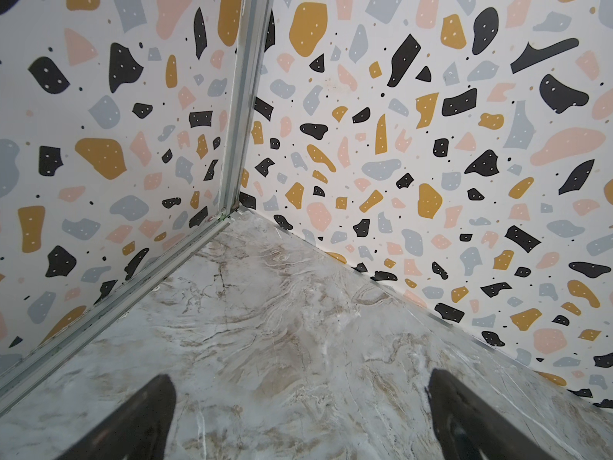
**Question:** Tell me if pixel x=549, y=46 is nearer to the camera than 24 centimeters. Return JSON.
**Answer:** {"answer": false}

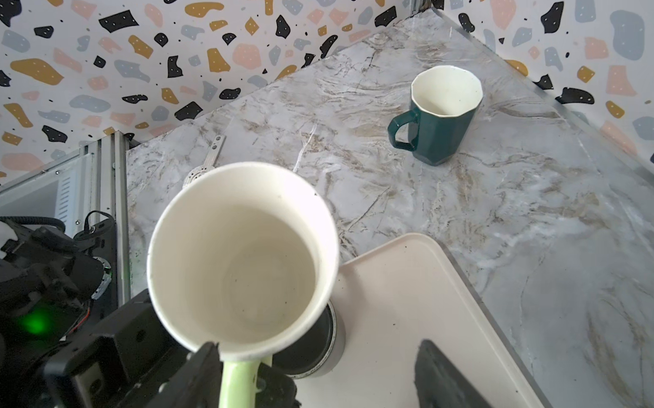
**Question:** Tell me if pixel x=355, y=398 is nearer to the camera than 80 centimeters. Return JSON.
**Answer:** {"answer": true}

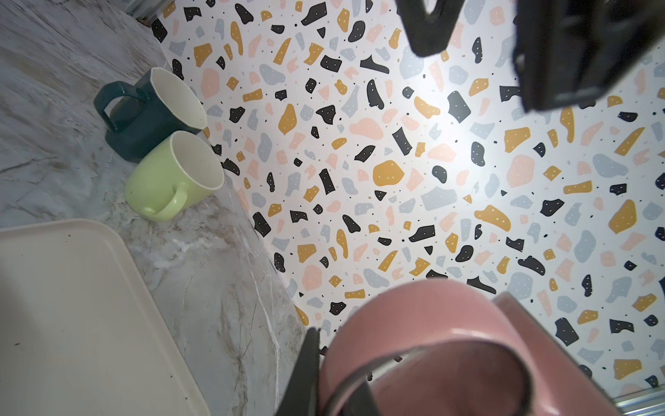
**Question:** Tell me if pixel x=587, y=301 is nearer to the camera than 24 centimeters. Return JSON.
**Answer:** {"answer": false}

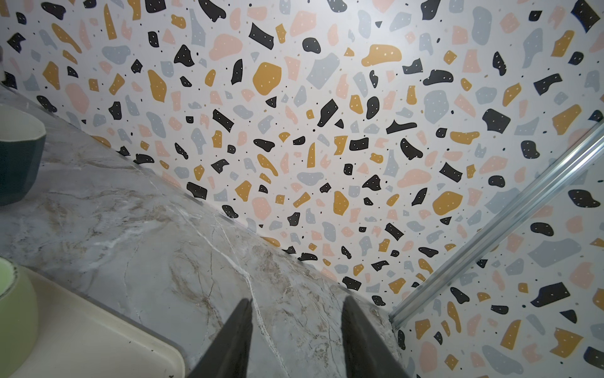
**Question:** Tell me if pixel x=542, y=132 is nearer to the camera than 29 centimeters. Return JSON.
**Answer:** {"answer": false}

